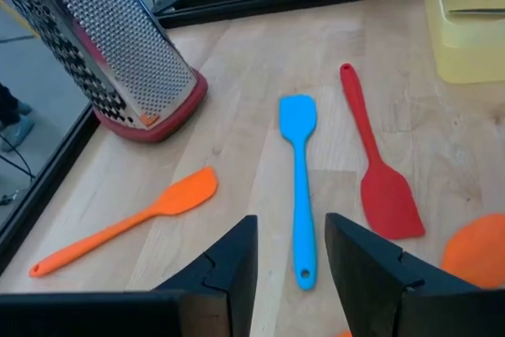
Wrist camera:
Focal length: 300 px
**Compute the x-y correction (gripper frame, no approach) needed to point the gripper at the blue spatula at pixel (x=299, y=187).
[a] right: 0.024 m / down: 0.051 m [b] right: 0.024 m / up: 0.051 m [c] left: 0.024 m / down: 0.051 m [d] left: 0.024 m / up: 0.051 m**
a

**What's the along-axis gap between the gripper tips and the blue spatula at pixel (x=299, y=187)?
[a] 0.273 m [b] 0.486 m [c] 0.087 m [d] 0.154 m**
d

